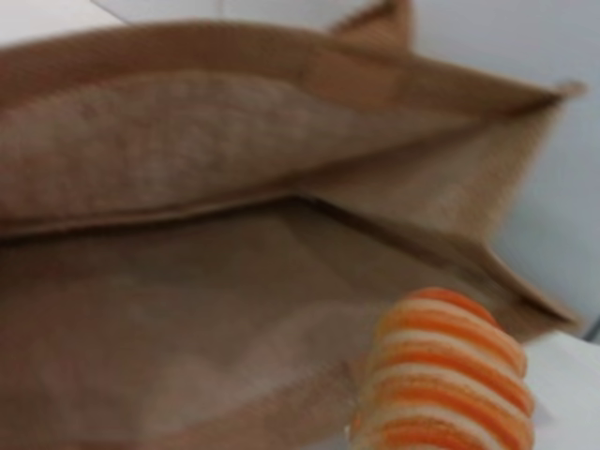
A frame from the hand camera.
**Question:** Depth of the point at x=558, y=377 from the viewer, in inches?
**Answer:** Close to 14.4 inches.

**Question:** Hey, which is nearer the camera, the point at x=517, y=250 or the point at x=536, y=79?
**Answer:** The point at x=536, y=79 sits closer.

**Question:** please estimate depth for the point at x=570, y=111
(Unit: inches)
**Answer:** It's about 14.0 inches away.

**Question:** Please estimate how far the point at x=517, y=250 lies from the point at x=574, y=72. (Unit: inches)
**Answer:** Around 5.4 inches, point to point.

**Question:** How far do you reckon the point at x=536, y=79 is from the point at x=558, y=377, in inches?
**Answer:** The distance is about 7.5 inches.

